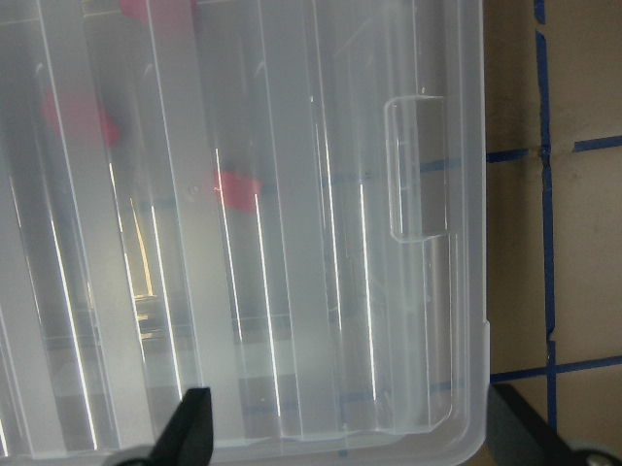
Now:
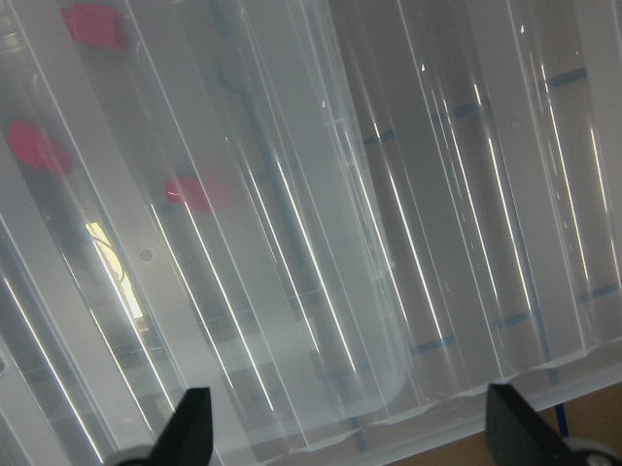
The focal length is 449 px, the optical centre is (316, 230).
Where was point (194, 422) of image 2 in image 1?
on the gripper
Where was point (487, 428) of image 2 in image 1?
on the gripper
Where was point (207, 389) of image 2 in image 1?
on the gripper
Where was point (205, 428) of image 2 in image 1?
on the gripper
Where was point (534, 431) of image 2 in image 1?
on the gripper
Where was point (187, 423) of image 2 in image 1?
on the gripper
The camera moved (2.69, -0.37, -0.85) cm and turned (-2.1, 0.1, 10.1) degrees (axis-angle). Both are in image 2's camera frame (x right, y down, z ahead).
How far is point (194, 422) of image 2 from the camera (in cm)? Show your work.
Match in image 1: it moves with the camera, so can't triangulate
Depth by eye ≈ 12.6 cm
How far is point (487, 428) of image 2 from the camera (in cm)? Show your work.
Match in image 1: it moves with the camera, so can't triangulate
Depth by eye ≈ 14.6 cm
